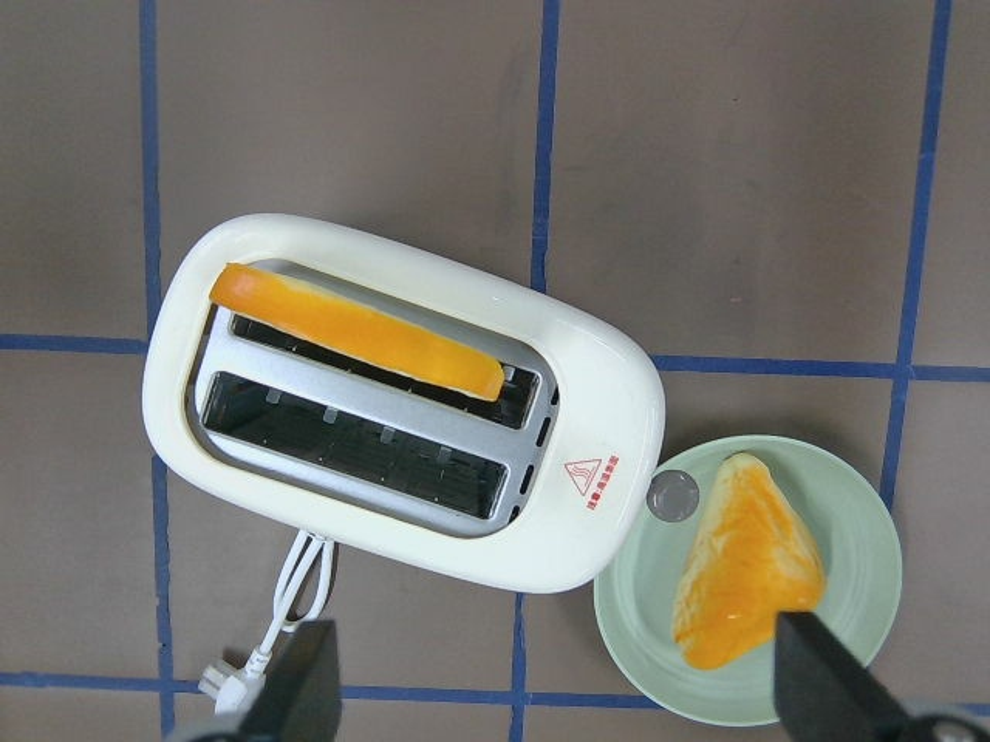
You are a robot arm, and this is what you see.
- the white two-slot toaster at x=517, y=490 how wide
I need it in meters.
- Around 0.129 m across.
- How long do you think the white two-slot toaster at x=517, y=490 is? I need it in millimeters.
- Probably 218 mm.
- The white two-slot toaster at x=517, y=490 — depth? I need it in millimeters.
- 310 mm, roughly.
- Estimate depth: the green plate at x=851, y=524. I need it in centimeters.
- I'd estimate 47.1 cm.
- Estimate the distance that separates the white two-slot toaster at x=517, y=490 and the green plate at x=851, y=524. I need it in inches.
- Approximately 11.0 in.
